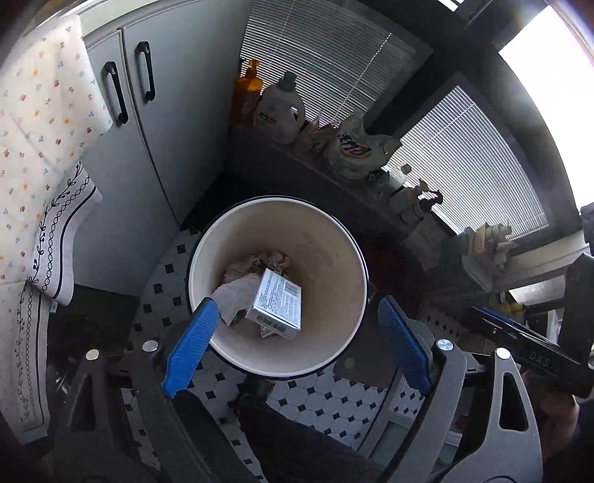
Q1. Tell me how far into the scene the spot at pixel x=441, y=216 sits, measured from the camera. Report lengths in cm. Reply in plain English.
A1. Maybe 80 centimeters.

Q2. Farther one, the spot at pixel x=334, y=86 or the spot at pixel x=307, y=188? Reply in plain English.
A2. I'd go with the spot at pixel x=307, y=188.

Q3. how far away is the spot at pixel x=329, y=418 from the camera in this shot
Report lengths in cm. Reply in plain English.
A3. About 84 centimeters.

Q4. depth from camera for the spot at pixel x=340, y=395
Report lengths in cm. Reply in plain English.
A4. Around 90 centimeters.

